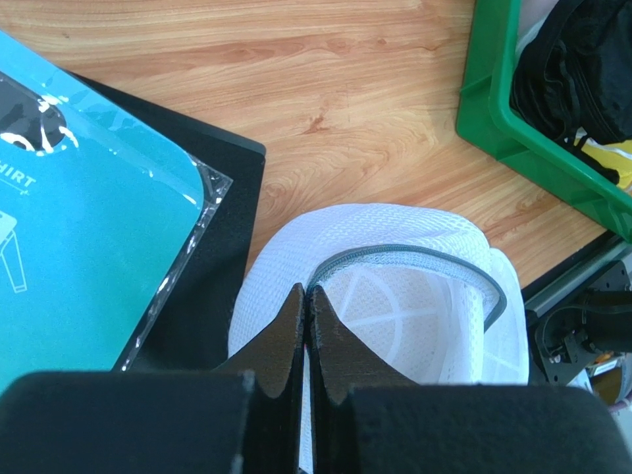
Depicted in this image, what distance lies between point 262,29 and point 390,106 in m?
0.122

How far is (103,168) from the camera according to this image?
24.0cm

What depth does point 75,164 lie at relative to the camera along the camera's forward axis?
0.234 metres

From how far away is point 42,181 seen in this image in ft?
0.737

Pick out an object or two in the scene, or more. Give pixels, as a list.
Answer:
- laundry bag (378, 316)

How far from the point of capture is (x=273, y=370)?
7.7 centimetres

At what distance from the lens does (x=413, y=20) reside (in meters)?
0.393

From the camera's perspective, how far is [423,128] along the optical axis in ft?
1.250

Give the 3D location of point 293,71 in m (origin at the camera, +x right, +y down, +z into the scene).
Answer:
(-0.017, -0.124, 0.320)

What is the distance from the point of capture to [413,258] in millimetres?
165

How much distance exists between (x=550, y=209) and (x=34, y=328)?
0.476 meters

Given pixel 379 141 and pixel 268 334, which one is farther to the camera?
pixel 379 141

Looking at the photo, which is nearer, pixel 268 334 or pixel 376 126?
pixel 268 334

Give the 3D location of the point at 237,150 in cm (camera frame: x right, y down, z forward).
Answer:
(-5.1, -5.7, 28.1)

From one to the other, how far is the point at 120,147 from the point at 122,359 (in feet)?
0.394

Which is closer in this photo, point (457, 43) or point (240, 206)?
point (240, 206)

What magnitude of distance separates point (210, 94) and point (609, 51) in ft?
1.041

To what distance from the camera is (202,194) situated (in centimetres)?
26.4
